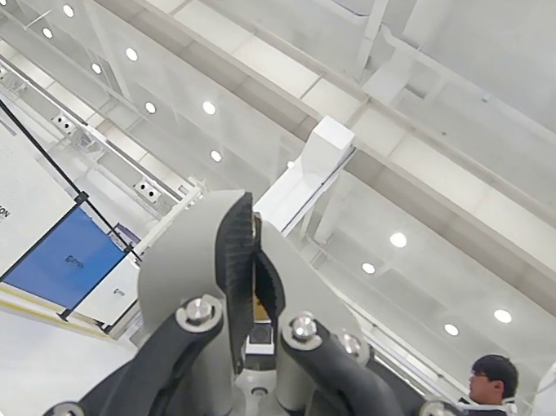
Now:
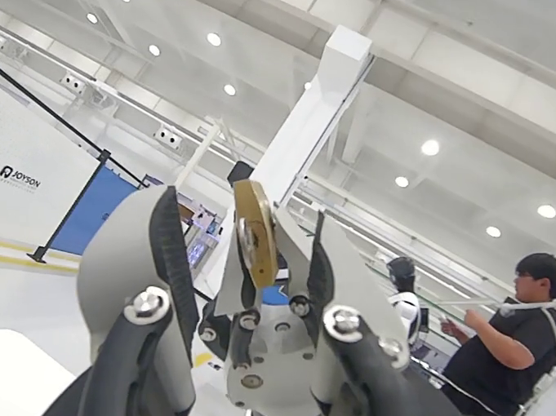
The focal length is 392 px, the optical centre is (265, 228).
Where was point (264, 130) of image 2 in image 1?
hidden
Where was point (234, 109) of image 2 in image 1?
[217, 175]
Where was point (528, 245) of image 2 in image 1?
[484, 347]
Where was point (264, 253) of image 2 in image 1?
moved
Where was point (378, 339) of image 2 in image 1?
moved
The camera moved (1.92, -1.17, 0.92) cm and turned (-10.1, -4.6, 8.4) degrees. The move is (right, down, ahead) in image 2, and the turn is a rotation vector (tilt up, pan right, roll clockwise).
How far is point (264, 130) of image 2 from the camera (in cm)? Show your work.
In image 1: hidden, so can't triangulate
Depth by eye ≈ 773.0 cm
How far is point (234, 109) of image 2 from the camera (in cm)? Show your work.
In image 1: (217, 175)
Lens distortion: small
Corrected for the turn = (217, 175) rotated by (10.1, 4.6, -8.4) degrees = (235, 109)
Disparity in x = 235 - 234 = 1 px, too small to triangulate
Depth by eye ≈ 778.0 cm
